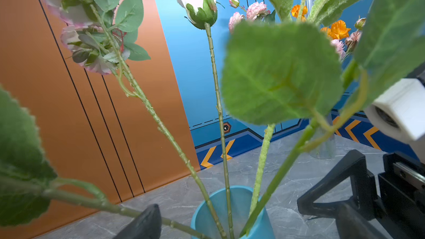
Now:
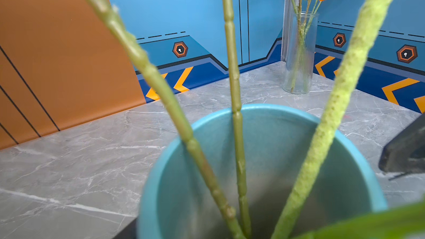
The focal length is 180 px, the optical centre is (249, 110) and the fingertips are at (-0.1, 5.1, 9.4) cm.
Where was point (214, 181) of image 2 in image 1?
[217, 218]
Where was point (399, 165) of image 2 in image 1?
[308, 211]
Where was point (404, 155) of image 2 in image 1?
[309, 205]
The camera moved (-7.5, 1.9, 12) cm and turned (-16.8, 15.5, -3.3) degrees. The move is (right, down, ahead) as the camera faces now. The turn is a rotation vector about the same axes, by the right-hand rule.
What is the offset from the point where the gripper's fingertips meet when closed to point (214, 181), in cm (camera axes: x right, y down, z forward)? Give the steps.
In image 1: (217, 218)
Lens distortion: small
Without the rotation = (217, 218) rotated by (16.8, -15.5, 3.3) degrees = (165, 158)
Shift in x = 165 - 214 = -49 px
Pixels from centre = 165 - 249 = -84 px
Depth = (focal length * move right - pixels from centre * move ahead) / shift = (180 * (-7.5) - (-84) * 12) / (-49) = (-1350 - (-1008)) / (-49) = -342 / (-49) = 7.0 cm
Right of the camera = (x - centre x) * depth / focal length = (214 - 249) * 7.0 / 180 = -1.4 cm
Down from the camera = (y - centre y) * depth / focal length = (181 - 110) * 7.0 / 180 = 2.8 cm
Offset = (right, down, depth) - fingertips = (-1.4, 2.8, 7.0) - (-0.1, 5.1, 9.4) = (-1.3, -2.3, -2.4) cm
Between the fingers? no
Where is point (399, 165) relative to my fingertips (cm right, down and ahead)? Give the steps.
In image 1: (308, 211)
Lens distortion: small
Without the rotation = (308, 211) rotated by (16.8, -15.5, 3.3) degrees = (250, 148)
Shift in x = 250 - 399 = -149 px
Pixels from centre = 250 - 249 = 1 px
Depth = (focal length * move right - pixels from centre * move ahead) / shift = (180 * (-7.5) - 1 * 12) / (-149) = (-1350 - 12) / (-149) = -1362 / (-149) = 9.1 cm
Right of the camera ~ 7.7 cm
Down from the camera ~ 2.6 cm
Offset = (right, down, depth) - fingertips = (7.7, 2.6, 9.1) - (-0.1, 5.1, 9.4) = (7.8, -2.5, -0.3) cm
Between the fingers? no
